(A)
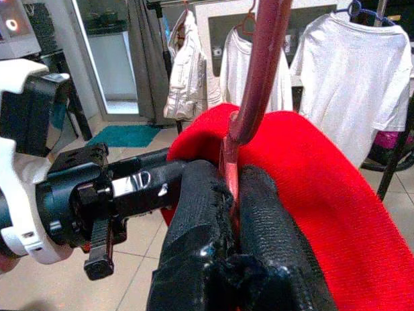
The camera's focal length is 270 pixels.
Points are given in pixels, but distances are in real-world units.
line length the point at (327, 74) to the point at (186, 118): 477 mm
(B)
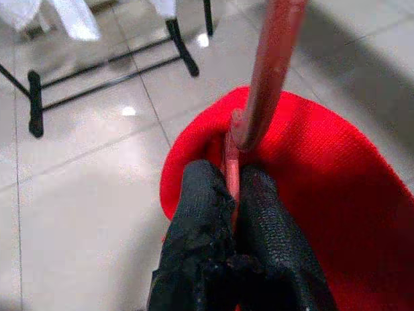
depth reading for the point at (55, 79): 1078 mm
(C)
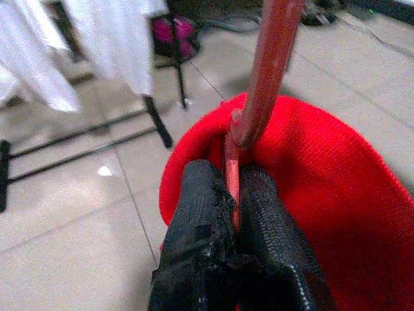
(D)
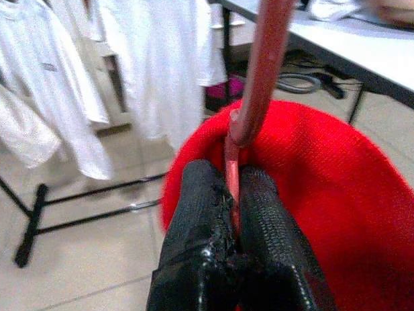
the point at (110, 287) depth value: 797 mm
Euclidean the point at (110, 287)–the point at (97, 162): 374 mm
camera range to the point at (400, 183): 83 mm
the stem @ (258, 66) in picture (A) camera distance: 57 mm
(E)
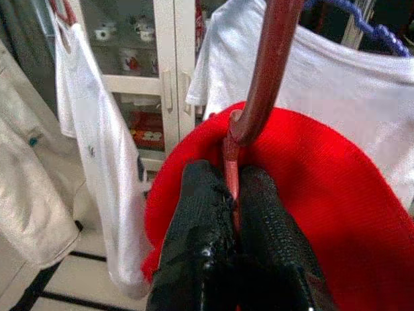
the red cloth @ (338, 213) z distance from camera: 98 mm
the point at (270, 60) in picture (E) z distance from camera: 54 mm
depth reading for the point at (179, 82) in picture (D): 691 mm
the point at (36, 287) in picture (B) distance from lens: 702 mm
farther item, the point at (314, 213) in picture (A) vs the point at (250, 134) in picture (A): The point at (314, 213) in picture (A)
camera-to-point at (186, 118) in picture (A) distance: 943 mm
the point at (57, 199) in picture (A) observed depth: 143 mm
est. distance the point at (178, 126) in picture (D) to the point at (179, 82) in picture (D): 140 mm
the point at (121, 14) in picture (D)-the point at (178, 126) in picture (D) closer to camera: The point at (121, 14) in picture (D)
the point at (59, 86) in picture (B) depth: 1065 mm
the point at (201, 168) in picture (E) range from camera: 84 mm
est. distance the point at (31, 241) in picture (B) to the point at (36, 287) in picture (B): 130 mm
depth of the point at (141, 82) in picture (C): 892 mm
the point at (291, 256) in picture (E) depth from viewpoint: 58 mm
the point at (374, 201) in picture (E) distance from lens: 90 mm
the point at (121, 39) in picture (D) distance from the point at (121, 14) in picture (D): 60 mm
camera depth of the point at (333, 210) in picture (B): 90 mm
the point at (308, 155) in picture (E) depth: 95 mm
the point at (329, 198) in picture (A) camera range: 103 mm
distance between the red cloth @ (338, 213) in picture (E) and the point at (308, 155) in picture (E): 24 mm
